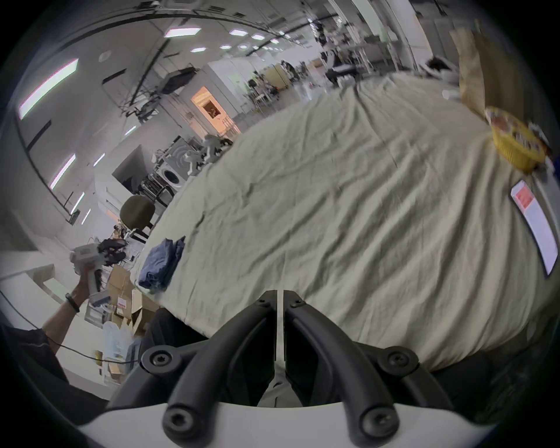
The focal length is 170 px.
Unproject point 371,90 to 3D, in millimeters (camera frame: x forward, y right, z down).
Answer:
(464, 377, -552)

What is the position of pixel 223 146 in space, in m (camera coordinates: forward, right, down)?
(1.012, -0.388, -0.534)

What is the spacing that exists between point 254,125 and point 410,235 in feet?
3.73

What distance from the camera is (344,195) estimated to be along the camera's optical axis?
25.5 cm

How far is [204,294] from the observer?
29.3 centimetres

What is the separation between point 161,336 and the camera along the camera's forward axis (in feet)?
0.84

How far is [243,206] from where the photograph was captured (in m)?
0.40

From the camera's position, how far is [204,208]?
20.93 inches

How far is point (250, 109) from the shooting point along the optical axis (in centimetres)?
565.0

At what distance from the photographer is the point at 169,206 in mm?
956

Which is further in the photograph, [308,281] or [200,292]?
[200,292]

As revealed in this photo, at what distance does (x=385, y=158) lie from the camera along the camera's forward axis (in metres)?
0.25

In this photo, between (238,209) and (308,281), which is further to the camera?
(238,209)

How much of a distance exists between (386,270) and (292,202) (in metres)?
0.20

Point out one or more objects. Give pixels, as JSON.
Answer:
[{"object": "yellow bowl", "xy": [512, 142]}]

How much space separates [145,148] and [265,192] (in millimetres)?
7628

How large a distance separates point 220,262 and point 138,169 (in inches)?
318.23

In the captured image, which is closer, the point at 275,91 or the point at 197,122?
the point at 275,91
